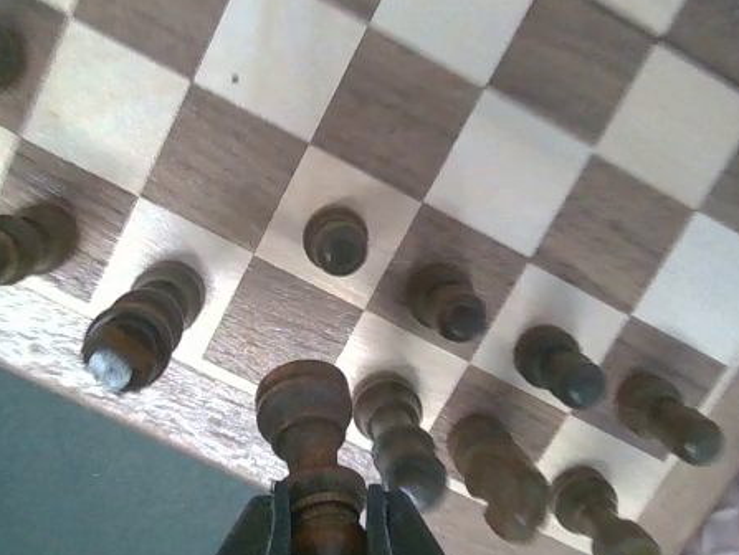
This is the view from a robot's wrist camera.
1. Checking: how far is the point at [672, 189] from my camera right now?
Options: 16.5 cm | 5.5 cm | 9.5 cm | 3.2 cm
16.5 cm
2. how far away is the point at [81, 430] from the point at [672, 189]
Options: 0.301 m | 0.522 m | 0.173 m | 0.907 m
0.173 m
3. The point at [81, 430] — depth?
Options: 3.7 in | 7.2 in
7.2 in
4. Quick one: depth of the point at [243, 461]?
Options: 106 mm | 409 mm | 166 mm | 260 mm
166 mm
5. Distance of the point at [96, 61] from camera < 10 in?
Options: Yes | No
Yes
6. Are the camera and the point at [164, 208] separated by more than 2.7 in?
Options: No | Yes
Yes
